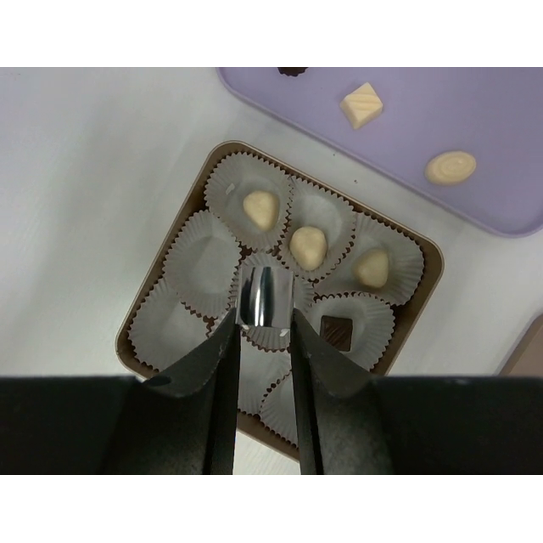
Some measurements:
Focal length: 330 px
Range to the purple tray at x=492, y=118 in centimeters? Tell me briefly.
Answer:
Looks like 27.2 centimetres.
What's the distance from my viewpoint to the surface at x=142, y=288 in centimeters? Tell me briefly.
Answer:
23.6 centimetres.
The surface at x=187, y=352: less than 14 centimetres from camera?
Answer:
no
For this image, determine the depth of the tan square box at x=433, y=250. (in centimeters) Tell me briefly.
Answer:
It's 23.2 centimetres away.
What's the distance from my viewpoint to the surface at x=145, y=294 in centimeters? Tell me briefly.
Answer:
It's roughly 25.2 centimetres from the lens.
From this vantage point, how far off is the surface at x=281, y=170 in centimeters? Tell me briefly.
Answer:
The camera is 24.9 centimetres from the surface at x=281, y=170.
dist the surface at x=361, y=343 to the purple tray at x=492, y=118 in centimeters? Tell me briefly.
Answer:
~21.6 centimetres
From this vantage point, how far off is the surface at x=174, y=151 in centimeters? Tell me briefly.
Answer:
28.9 centimetres.
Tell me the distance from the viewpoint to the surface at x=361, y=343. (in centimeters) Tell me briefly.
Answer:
About 27.0 centimetres.
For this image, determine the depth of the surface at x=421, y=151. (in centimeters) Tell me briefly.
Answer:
That's 27.6 centimetres.
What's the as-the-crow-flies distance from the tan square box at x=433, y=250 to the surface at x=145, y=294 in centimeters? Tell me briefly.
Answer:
My estimate is 21.3 centimetres.
